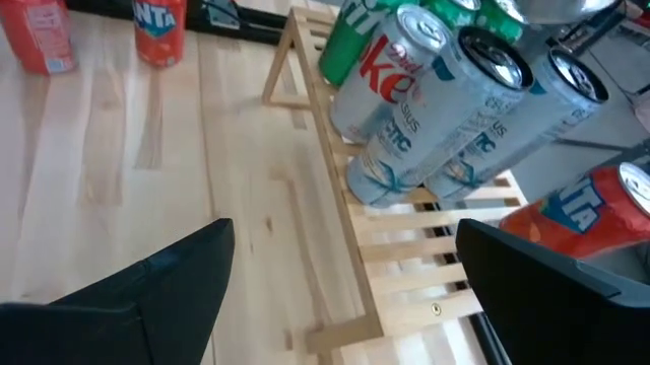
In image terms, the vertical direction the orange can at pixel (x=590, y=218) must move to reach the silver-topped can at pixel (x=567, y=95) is up.
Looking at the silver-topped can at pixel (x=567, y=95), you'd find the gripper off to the left in this shot.
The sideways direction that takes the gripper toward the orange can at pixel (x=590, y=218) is right.
